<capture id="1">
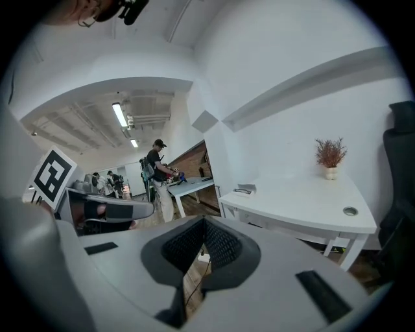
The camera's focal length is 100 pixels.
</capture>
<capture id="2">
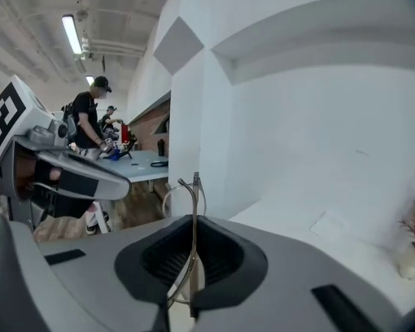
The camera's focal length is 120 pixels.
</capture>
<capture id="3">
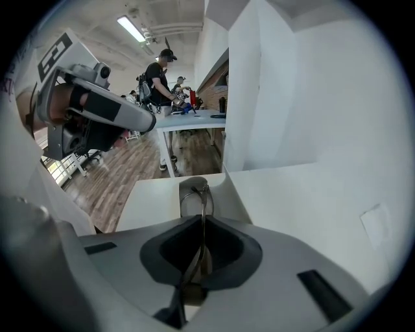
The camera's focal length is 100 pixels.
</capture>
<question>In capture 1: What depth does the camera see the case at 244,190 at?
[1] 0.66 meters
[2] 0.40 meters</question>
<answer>1</answer>
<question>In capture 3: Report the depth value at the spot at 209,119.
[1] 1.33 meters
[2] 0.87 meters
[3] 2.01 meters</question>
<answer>2</answer>
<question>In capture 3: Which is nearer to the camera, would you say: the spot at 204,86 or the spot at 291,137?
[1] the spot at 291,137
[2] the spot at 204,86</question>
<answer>1</answer>
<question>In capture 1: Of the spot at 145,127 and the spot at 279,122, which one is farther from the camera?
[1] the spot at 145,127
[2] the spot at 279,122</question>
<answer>1</answer>
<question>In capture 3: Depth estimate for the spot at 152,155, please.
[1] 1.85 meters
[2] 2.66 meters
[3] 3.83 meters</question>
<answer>1</answer>
